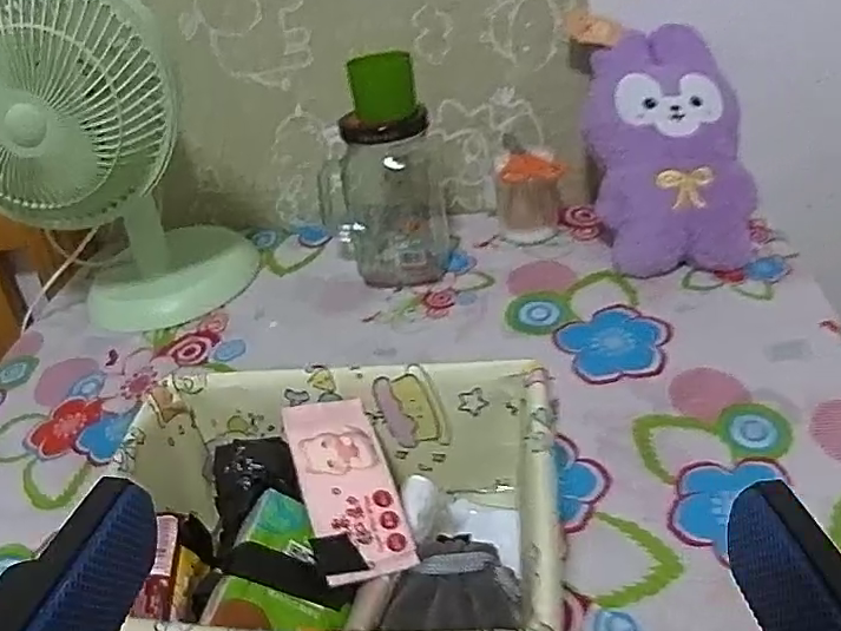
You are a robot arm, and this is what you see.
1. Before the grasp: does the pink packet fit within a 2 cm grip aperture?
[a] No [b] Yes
a
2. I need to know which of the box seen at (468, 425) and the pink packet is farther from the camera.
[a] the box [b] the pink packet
a
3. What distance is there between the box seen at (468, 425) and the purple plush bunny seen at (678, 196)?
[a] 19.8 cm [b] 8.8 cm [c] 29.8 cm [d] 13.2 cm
c
